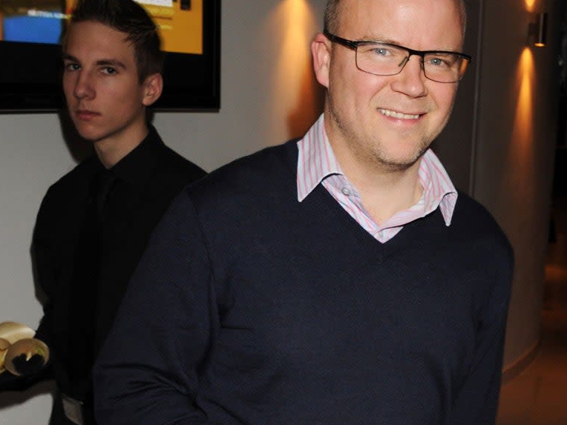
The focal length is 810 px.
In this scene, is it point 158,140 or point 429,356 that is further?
point 158,140

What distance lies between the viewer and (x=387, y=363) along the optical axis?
54.5 inches

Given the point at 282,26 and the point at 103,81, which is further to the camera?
the point at 282,26

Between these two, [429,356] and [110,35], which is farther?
[110,35]

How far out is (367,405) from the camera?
4.48 feet

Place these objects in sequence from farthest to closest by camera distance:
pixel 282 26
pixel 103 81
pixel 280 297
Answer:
pixel 282 26 → pixel 103 81 → pixel 280 297

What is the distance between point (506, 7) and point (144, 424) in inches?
209

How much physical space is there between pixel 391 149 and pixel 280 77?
2.41m

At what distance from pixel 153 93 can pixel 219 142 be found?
1.06 metres

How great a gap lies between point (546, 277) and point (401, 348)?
8.93m

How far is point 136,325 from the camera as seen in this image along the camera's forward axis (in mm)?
1383

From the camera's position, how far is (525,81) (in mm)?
6406

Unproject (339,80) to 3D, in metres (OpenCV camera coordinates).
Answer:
(0.10, -0.24, 1.46)

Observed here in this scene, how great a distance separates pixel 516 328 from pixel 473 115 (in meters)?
1.84

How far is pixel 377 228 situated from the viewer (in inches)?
58.3

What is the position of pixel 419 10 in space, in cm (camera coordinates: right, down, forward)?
(24, -35, 139)

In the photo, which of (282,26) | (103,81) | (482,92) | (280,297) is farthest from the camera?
(482,92)

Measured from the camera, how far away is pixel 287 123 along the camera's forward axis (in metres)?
3.84

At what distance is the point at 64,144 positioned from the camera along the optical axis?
275 centimetres

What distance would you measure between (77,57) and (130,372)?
1.20 meters

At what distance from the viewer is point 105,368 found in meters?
1.41

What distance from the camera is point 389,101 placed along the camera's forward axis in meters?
1.39

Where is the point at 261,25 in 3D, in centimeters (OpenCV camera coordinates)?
(-10, -83, 357)
